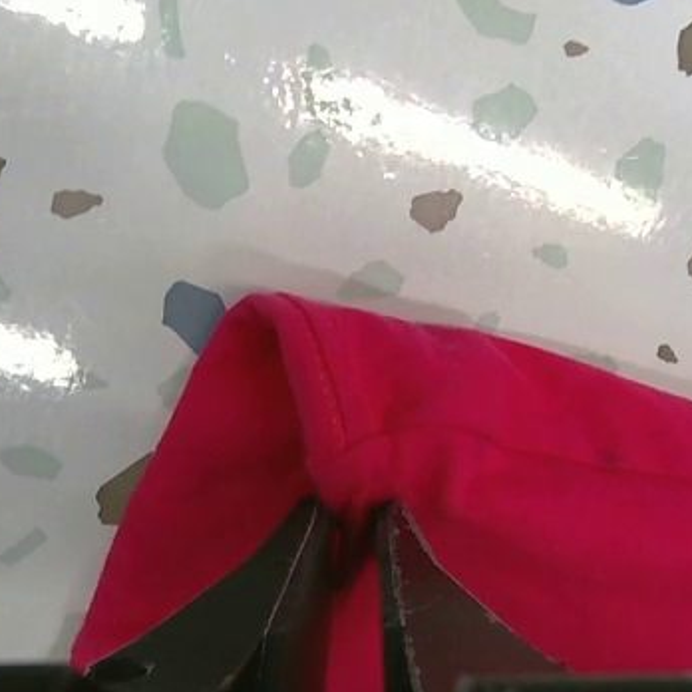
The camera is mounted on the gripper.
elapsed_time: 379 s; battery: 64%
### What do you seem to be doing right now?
I seem to be gripping a piece of clothing or cloth to move or fold it.

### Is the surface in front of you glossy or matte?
Glossy

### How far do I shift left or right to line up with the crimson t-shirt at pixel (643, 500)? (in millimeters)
64 to the right

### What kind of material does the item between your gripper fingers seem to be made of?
Fabric

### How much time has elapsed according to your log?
379 seconds

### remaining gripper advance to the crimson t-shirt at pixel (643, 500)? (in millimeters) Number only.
17

